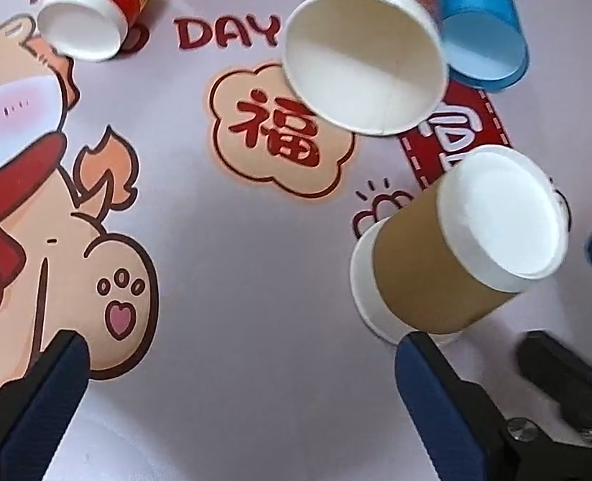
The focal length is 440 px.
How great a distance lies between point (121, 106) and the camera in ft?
0.724

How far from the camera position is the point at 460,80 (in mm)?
293

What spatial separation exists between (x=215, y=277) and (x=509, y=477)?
154mm

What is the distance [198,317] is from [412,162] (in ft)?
0.492

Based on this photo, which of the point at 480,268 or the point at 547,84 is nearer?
the point at 480,268

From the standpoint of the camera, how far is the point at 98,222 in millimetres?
194

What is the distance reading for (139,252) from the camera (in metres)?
0.193

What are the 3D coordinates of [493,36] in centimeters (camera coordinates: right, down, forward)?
(13.9, -13.5, 25.6)

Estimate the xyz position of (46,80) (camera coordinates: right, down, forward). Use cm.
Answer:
(-14.4, -9.3, 21.6)

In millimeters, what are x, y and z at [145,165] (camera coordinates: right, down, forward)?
(-75, -37, 211)

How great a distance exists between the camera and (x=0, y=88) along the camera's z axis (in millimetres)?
207

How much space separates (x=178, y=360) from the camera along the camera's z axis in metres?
0.180

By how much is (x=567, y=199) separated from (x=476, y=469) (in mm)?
272

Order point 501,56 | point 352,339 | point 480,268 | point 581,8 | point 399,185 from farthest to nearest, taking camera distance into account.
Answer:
point 581,8 → point 501,56 → point 399,185 → point 352,339 → point 480,268

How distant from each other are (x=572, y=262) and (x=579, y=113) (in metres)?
0.161

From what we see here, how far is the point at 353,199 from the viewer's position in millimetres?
231

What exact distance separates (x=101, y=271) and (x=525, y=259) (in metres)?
0.175

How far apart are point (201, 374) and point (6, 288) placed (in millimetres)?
99

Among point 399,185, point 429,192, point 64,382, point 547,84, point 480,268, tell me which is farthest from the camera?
point 547,84

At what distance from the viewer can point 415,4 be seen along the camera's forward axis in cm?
18.3

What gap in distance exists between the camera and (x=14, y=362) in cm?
16.0

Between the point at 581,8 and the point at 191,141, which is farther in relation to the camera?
the point at 581,8
